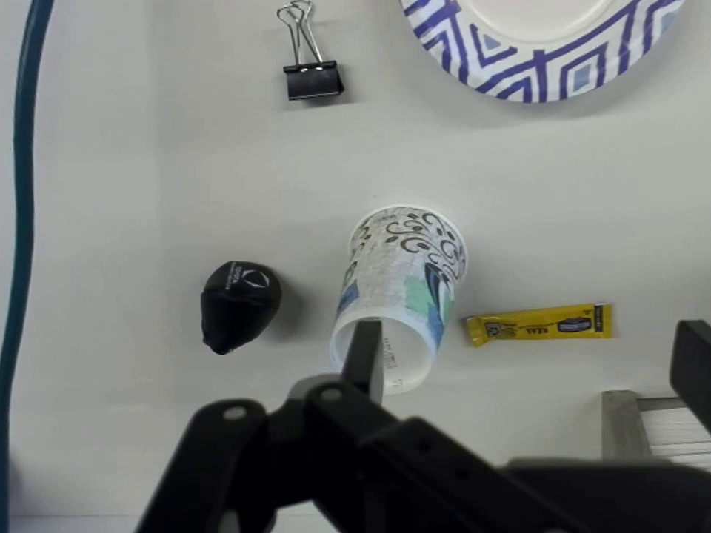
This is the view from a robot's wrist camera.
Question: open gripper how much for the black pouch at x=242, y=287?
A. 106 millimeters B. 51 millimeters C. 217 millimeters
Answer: B. 51 millimeters

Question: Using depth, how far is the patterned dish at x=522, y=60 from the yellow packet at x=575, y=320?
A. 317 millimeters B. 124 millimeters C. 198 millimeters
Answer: C. 198 millimeters

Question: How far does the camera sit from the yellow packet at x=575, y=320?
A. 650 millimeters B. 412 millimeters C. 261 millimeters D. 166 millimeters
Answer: B. 412 millimeters

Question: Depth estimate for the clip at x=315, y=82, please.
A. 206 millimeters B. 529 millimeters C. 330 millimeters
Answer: C. 330 millimeters

